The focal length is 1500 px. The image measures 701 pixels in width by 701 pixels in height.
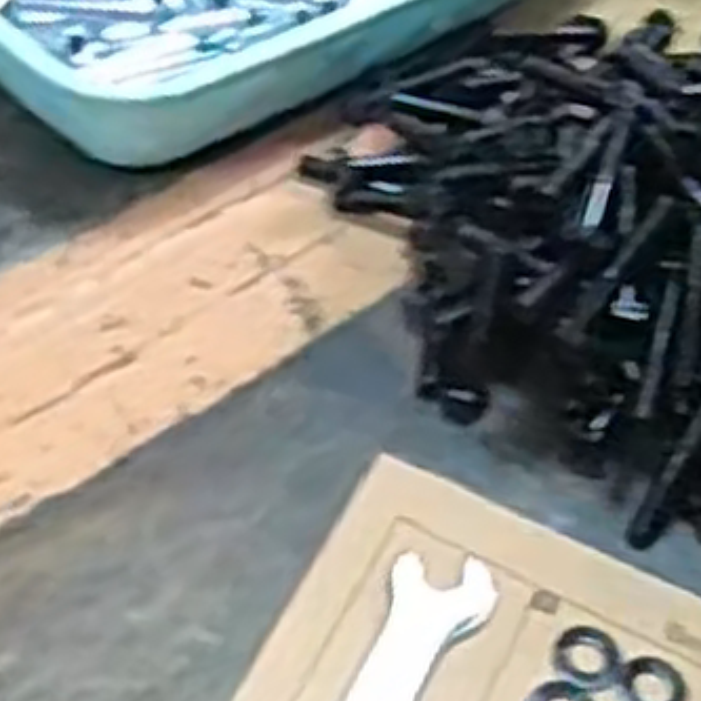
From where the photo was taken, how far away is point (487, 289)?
538mm

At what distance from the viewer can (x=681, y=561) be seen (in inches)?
20.48

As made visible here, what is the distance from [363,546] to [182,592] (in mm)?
67

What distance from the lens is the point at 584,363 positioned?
538 millimetres

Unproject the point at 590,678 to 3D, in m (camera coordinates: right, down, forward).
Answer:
(0.069, 0.094, 0.451)

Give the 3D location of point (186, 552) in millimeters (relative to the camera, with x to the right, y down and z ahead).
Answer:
(-55, 67, 503)

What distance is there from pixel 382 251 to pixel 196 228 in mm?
76

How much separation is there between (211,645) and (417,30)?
306 mm

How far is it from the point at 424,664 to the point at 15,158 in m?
0.305

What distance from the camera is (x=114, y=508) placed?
513mm

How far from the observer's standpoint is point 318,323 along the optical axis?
0.581 metres

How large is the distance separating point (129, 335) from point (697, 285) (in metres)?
0.208

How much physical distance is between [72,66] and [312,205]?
0.381 feet

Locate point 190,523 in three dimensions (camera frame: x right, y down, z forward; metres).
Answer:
(-0.054, 0.058, 0.511)

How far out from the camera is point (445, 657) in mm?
447

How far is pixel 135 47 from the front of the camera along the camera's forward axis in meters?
0.640

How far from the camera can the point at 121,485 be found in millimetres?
520

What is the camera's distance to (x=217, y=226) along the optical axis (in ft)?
2.008
